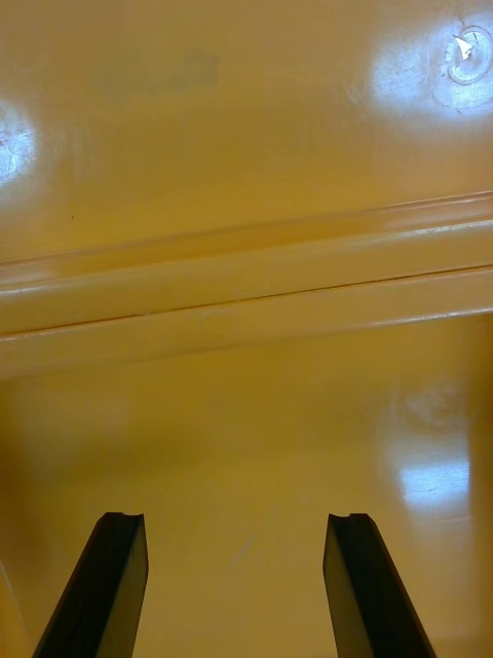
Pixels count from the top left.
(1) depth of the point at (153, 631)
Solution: 9.6 in
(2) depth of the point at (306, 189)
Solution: 7.0 in
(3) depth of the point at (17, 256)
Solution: 7.3 in
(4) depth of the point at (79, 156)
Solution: 6.9 in
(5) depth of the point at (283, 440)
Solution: 8.3 in
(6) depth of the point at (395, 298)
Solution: 5.0 in
